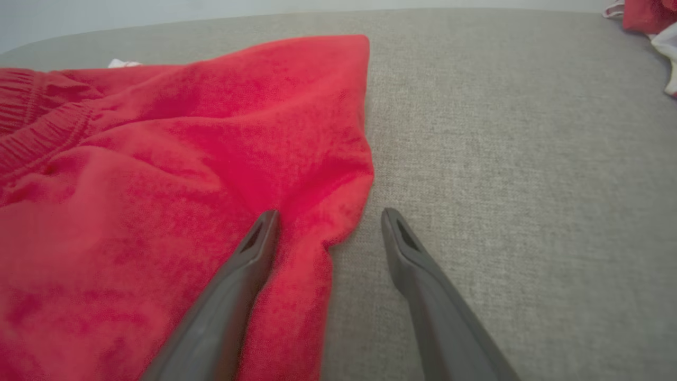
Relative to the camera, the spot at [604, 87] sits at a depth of twelve centimetres.
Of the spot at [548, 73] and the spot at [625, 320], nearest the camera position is the spot at [625, 320].
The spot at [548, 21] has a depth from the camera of seventeen centimetres.
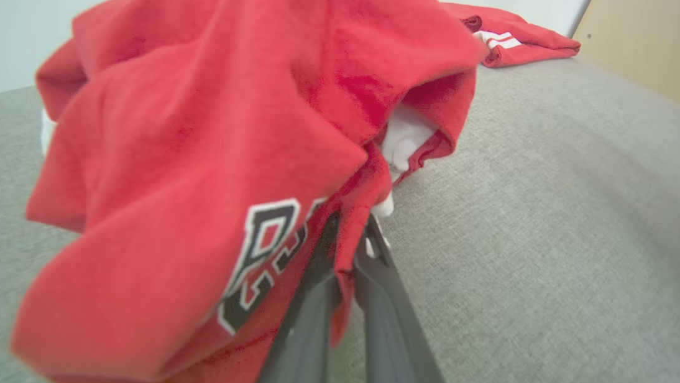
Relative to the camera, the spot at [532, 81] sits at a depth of thirty-one centimetres.
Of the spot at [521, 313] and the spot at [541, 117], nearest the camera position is the spot at [521, 313].
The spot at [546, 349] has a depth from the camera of twelve centimetres.
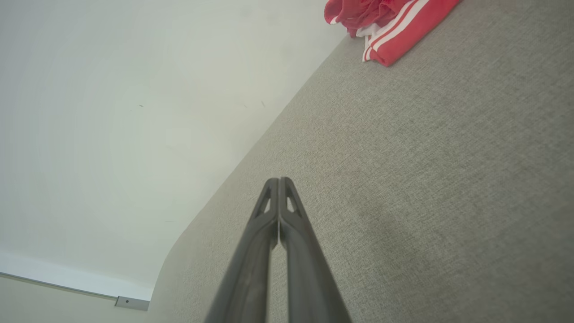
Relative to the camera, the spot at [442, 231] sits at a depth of thirteen centimetres.
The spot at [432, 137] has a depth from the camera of sixteen centimetres.
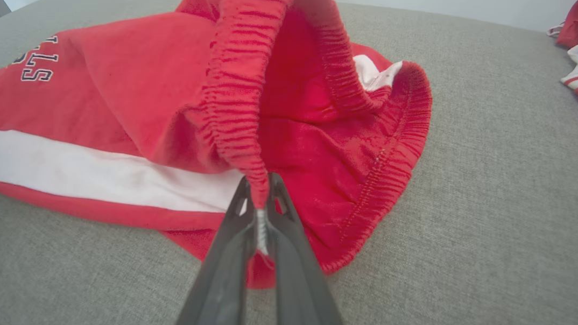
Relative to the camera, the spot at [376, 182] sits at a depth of fourteen centimetres.
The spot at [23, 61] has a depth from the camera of eighteen centimetres.
